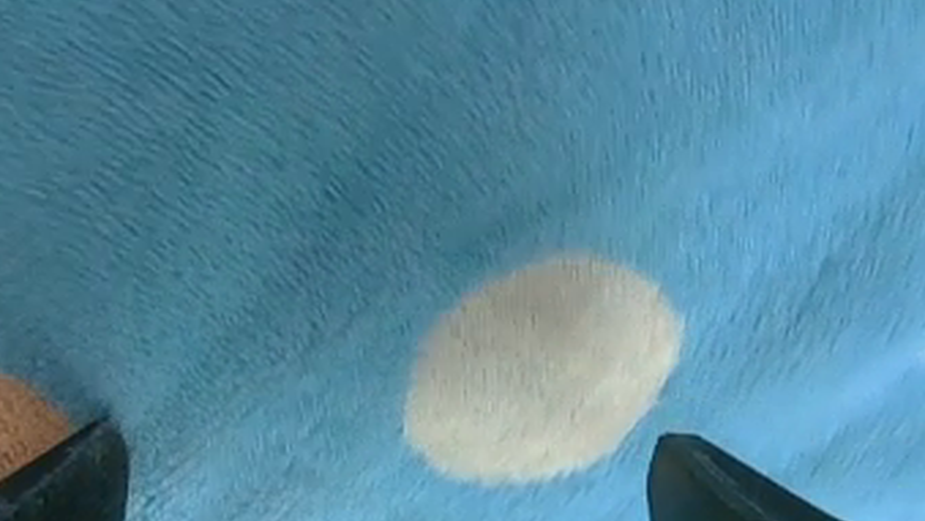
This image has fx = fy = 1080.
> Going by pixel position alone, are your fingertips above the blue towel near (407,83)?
No
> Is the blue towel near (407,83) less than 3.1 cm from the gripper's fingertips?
No
